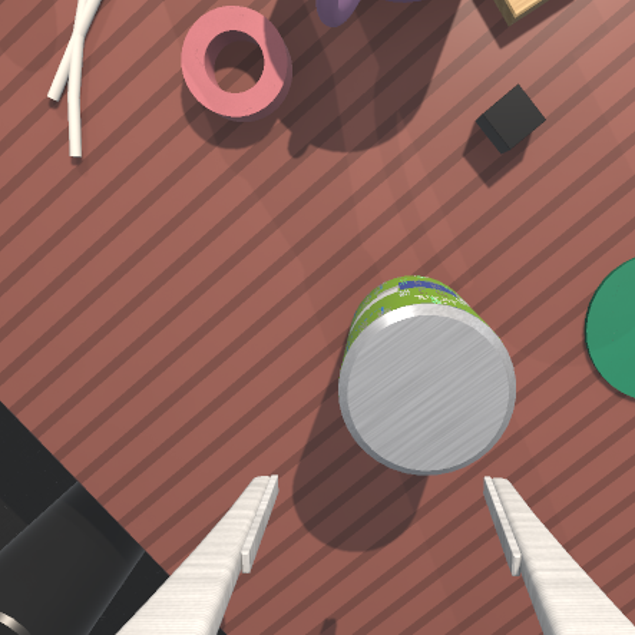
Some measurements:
Sideways distance, fingertips to the roll of tape near 214,42? In inches, please.
3.5 inches to the left
Sideways, where's the can near 425,379 compared to the fingertips? In inches, please.
0.7 inches to the right
What is the two-direction offset between the gripper axis and the cube near 511,119? In inches, please.
2.7 inches to the right and 4.7 inches up
L/R offset to the surface at 209,35 from the tips? In inches, please.
3.6 inches to the left
What's the lateral misalignment of the surface at 268,275 relative to the jaws? In inches, please.
2.6 inches to the left
How far is it, along the gripper's heading, from the fingertips to the roll of tape near 214,42? In inches, please.
6.9 inches
